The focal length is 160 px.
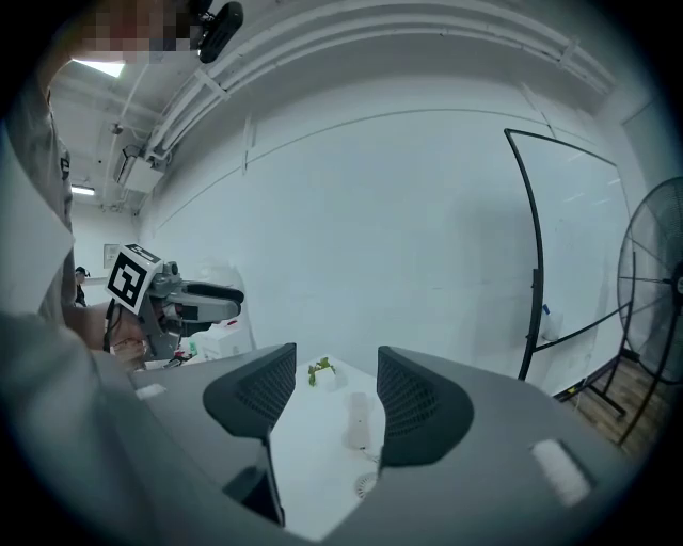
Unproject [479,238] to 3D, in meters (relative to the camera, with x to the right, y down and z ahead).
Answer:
(0.697, -0.157, 0.652)

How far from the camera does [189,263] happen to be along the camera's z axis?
1386 mm

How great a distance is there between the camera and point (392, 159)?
76.4 centimetres

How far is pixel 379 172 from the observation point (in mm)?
788

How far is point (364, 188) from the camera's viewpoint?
817 millimetres

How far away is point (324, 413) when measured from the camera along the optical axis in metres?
0.416

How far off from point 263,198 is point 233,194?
0.381 m

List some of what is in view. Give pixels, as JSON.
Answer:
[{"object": "coiled cord", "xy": [366, 485]}, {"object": "handset", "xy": [356, 420]}]

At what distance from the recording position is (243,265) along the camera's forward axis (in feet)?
3.596

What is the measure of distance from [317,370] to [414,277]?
0.610m

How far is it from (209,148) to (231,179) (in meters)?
0.849

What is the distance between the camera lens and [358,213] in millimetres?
833

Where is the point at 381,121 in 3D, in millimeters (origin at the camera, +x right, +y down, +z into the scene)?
(253, -912, 765)

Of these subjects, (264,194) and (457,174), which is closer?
(457,174)

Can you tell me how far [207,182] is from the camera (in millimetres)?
1265

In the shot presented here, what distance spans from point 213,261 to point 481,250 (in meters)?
1.647

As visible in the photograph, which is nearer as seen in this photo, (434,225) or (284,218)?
(434,225)
